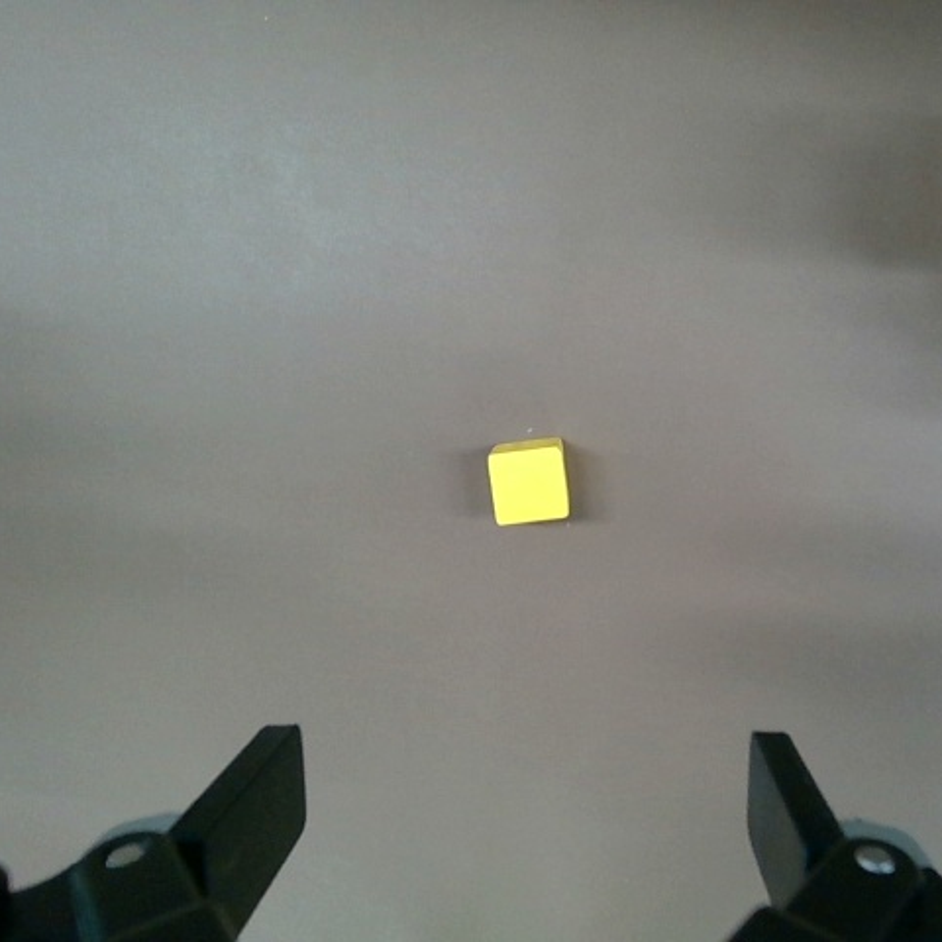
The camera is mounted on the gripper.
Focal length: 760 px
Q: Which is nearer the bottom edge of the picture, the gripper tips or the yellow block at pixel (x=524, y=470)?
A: The gripper tips
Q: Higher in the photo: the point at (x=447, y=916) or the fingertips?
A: The fingertips
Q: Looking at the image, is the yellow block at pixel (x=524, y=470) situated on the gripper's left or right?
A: Left
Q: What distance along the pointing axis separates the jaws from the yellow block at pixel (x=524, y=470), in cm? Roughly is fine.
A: 35 cm
